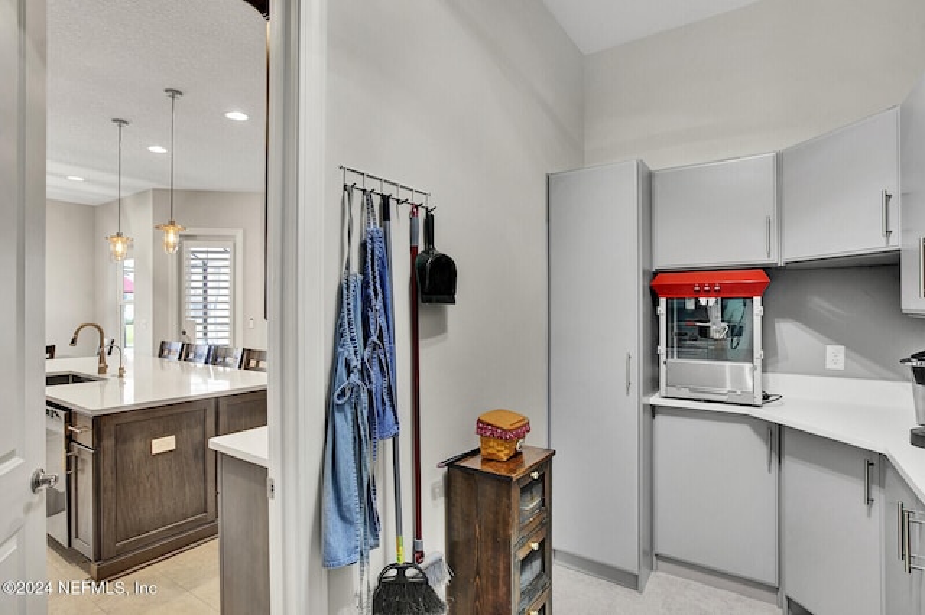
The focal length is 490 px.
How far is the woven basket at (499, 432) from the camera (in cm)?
192.6
